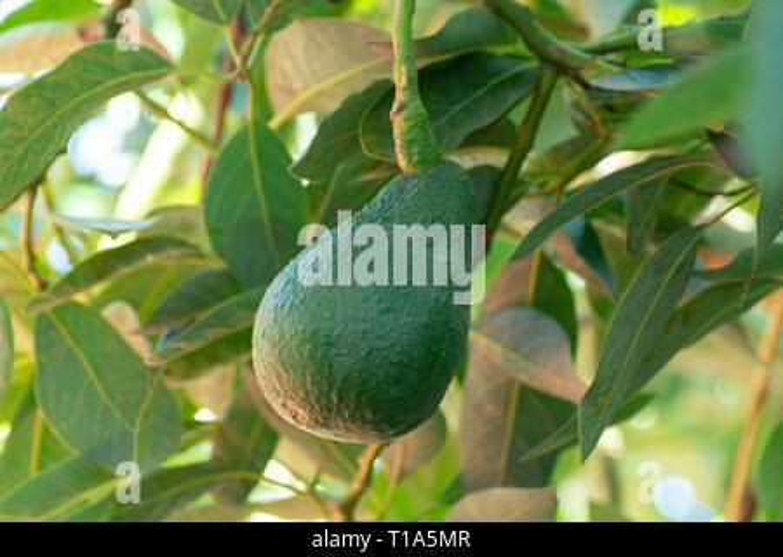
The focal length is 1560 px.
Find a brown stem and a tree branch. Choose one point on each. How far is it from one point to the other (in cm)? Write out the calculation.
Brown stem: pixel (221, 101), depth ~ 92.6 cm
Tree branch: pixel (30, 241), depth ~ 73.4 cm
Difference in the image plane ~ 11.2 cm
Depth difference = 92.6 - 73.4 = 19.2 cm
Distance = sqrt(difference in the image plane**2 + depth difference**2) = sqrt(11.2**2 + 19.2**2) = 22.2 cm
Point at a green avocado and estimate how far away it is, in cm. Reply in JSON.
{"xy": [371, 322], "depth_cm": 52.8}
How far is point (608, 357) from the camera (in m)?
0.610
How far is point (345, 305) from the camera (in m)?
0.532
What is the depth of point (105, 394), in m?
0.726
